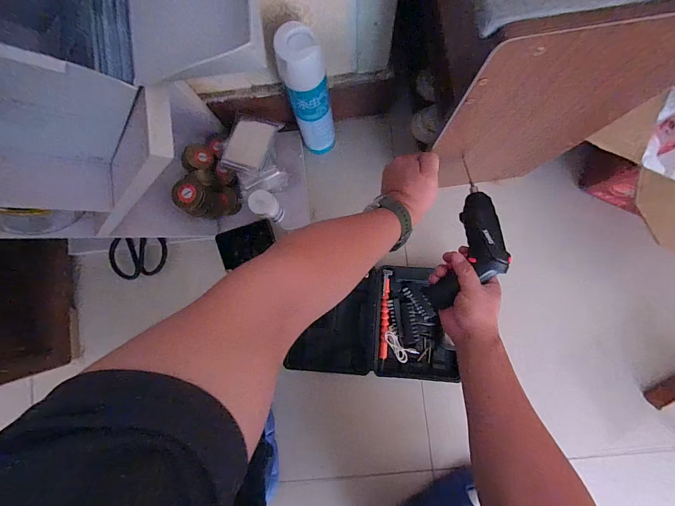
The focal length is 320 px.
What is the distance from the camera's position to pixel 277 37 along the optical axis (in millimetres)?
388

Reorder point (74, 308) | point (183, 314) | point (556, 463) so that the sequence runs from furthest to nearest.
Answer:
point (74, 308) → point (556, 463) → point (183, 314)

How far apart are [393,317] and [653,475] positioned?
0.687 meters

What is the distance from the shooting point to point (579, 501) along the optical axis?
305 mm

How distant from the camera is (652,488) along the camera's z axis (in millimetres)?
695

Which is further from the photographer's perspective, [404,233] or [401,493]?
[401,493]

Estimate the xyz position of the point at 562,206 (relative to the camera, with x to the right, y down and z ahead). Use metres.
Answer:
(0.483, -0.099, 0.682)

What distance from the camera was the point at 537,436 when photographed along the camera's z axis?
35.0cm

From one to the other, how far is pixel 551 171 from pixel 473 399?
525 millimetres

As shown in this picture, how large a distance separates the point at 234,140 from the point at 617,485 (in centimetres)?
114.4

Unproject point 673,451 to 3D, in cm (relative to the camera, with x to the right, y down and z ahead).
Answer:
(69.8, 41.3, 66.1)

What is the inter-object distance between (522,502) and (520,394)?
0.361 ft

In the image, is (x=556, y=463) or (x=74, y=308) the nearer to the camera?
(x=556, y=463)

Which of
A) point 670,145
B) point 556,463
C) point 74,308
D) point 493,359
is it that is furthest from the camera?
point 74,308

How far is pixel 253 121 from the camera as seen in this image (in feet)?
1.932

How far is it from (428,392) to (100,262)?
0.731 metres

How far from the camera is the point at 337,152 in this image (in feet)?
2.196

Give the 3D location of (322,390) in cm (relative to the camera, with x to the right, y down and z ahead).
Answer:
(-3.2, 29.3, 67.9)

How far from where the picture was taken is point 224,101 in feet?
1.884

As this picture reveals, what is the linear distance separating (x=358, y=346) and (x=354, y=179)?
346 mm

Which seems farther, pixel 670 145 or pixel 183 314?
pixel 670 145

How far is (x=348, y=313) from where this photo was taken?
0.623m

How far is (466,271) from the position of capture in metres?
0.435
